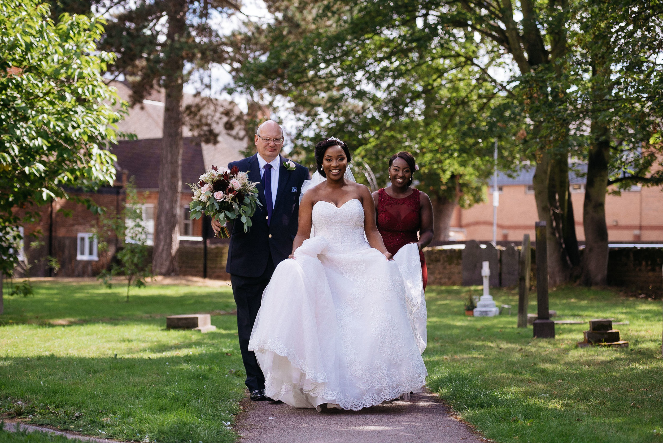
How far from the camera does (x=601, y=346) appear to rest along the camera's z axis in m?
9.38

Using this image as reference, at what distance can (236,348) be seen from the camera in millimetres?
9703

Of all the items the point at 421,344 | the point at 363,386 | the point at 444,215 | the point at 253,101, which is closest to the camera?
the point at 363,386

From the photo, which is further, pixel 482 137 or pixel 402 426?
pixel 482 137

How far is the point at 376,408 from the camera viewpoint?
5.96m

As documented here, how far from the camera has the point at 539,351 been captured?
30.3 feet

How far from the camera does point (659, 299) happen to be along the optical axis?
19.3 metres

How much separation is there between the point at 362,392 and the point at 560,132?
25.1 feet

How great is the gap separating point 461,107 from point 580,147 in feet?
19.3

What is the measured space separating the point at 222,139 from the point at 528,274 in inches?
1431

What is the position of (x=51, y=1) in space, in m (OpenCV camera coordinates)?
(-8.70, -6.82, 20.00)

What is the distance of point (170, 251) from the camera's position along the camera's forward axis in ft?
88.5

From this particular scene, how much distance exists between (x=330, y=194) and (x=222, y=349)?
4.14 m

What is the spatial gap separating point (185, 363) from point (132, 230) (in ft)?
34.8

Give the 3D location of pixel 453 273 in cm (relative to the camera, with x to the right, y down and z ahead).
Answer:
(476, 203, 2516)

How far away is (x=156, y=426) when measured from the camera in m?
4.79

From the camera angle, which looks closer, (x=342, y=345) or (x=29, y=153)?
(x=342, y=345)

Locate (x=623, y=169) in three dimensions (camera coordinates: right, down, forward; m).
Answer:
(8.72, -1.54, 19.20)

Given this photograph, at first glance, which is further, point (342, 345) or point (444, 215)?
point (444, 215)

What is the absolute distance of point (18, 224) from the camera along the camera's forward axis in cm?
1230

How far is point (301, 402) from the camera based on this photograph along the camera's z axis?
5902 mm

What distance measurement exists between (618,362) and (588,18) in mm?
5282

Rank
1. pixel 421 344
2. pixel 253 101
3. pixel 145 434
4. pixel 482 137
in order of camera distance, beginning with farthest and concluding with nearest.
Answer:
pixel 253 101 > pixel 482 137 > pixel 421 344 > pixel 145 434
